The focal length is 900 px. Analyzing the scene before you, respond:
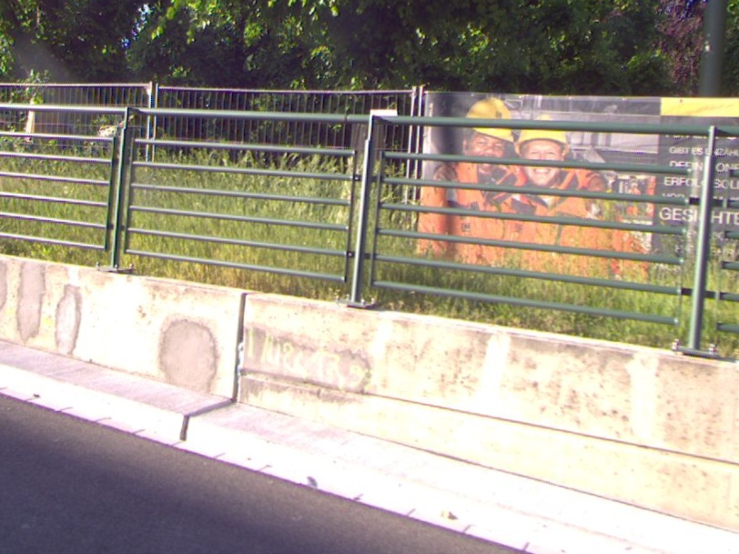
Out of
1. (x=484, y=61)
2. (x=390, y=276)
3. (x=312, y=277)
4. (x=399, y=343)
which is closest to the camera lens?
(x=399, y=343)

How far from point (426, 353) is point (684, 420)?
1433mm

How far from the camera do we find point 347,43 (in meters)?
14.7

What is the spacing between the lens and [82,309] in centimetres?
660

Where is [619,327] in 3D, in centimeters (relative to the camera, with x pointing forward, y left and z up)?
(630, -163, -31)

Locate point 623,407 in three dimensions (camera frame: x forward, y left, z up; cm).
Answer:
(519, -136, -68)

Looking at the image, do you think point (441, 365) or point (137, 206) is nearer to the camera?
point (441, 365)

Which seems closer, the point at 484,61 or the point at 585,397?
the point at 585,397

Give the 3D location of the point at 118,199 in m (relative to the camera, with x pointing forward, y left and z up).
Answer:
(6.58, 1.89, 0.55)

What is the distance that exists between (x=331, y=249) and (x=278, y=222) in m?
0.46

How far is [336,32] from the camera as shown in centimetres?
1368

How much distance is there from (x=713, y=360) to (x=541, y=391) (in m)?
0.90

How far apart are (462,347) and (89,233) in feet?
12.4

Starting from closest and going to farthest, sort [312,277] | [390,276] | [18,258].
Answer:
[312,277] < [390,276] < [18,258]

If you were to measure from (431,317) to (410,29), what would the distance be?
30.8 feet

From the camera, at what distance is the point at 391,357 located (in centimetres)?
569

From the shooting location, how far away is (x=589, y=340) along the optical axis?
567cm

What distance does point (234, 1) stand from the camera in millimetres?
13348

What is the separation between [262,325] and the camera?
19.7 ft

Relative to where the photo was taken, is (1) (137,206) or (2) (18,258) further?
(2) (18,258)

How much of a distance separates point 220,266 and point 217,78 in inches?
677

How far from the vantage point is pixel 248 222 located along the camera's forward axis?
6215mm

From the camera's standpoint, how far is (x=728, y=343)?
597cm
